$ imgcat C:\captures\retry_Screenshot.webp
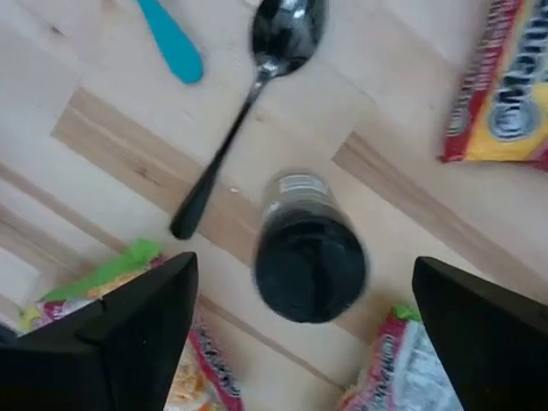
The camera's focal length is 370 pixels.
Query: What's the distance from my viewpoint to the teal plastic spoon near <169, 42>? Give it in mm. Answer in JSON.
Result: {"result_mm": 209}
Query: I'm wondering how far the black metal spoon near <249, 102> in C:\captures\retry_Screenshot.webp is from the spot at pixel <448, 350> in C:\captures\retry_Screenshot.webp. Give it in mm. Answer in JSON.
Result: {"result_mm": 176}
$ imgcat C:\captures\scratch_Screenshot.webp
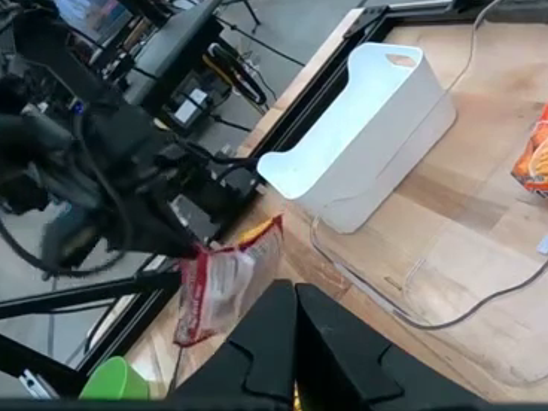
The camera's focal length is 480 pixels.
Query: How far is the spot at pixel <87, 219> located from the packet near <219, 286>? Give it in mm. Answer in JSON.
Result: {"result_mm": 126}
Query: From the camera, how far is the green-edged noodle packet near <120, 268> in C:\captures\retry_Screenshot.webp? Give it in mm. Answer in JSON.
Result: {"result_mm": 223}
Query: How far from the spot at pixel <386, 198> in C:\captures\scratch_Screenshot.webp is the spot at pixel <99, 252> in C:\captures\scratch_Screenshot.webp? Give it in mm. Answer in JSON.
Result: {"result_mm": 292}
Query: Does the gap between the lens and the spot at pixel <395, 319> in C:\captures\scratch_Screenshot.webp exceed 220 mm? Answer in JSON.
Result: {"result": true}
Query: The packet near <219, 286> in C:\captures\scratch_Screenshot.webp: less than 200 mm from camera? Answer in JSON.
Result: {"result": false}
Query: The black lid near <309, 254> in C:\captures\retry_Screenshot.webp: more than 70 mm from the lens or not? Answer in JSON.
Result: {"result": true}
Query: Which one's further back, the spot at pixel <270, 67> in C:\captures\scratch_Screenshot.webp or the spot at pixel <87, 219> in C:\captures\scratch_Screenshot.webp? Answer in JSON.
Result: {"result": "spot at pixel <270, 67> in C:\\captures\\scratch_Screenshot.webp"}
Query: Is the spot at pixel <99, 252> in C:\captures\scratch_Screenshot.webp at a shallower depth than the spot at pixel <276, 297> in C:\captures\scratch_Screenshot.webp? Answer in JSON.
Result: {"result": false}
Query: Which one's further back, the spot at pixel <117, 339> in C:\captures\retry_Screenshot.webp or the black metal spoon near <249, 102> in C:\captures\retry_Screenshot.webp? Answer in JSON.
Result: {"result": "black metal spoon near <249, 102> in C:\\captures\\retry_Screenshot.webp"}
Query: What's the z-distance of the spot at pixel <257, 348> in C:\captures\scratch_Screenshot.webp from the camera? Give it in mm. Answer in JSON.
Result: {"result_mm": 71}
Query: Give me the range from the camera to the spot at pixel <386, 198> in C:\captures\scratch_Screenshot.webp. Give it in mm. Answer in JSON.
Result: {"result_mm": 514}
